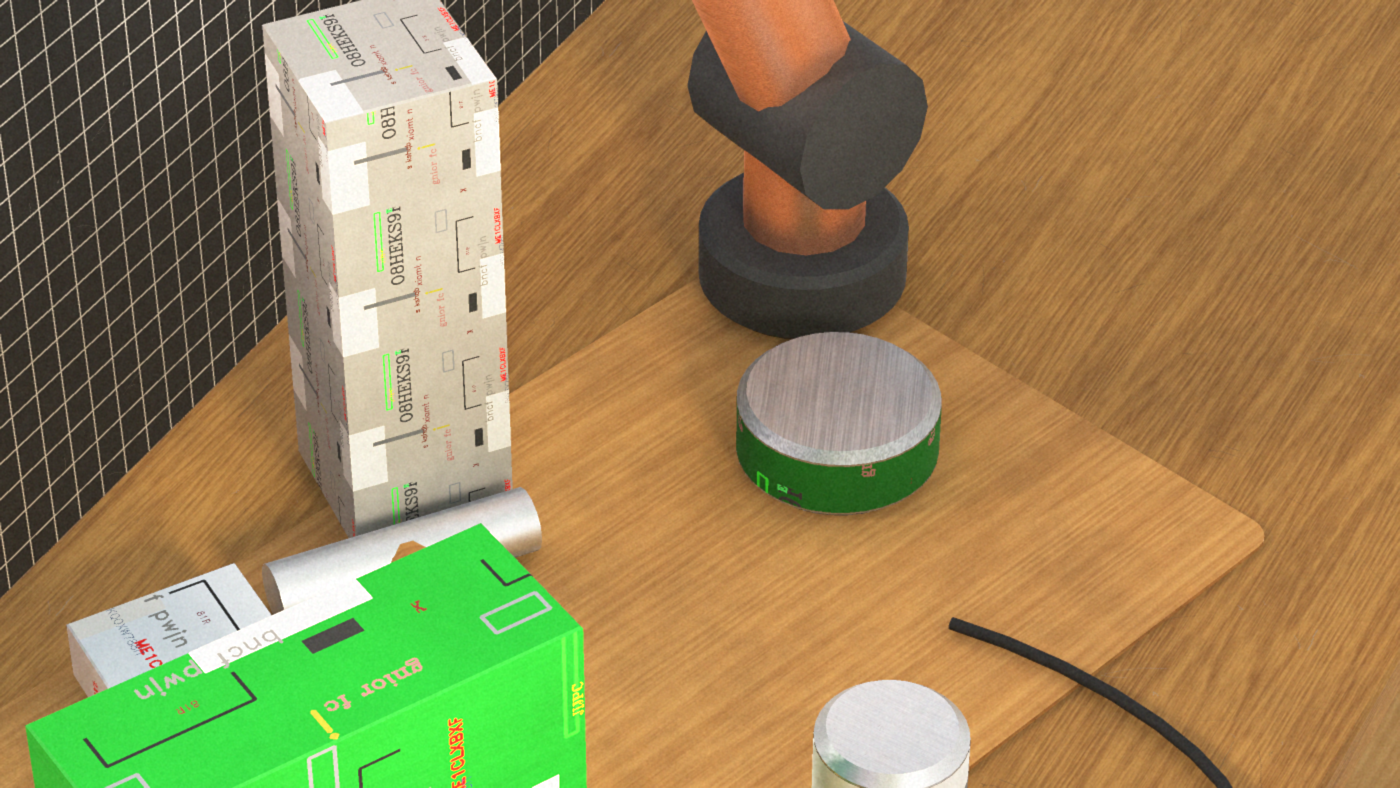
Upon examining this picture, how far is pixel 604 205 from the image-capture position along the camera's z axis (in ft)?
5.644

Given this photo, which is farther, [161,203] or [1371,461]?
[161,203]

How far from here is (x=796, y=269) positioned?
5.329 feet

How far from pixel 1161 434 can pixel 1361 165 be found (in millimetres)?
222

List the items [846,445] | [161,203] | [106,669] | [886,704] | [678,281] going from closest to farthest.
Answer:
[886,704] → [106,669] → [846,445] → [678,281] → [161,203]

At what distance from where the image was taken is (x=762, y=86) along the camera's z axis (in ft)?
5.140

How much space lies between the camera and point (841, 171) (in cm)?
159.0

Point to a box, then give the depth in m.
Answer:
[391,257], 1.448 m

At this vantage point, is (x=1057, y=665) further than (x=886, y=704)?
Yes

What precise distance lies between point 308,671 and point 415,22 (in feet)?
1.202

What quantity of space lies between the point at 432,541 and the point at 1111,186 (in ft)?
1.323

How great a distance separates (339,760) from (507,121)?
673 mm

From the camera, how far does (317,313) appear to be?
58.58 inches

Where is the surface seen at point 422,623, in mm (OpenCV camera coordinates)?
(-86, 71, 1176)

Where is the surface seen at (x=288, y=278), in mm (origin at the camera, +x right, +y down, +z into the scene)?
(-165, -46, 1517)

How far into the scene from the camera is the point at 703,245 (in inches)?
64.77

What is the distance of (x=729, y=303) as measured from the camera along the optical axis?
1642mm

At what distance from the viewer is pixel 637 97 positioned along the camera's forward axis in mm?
1786
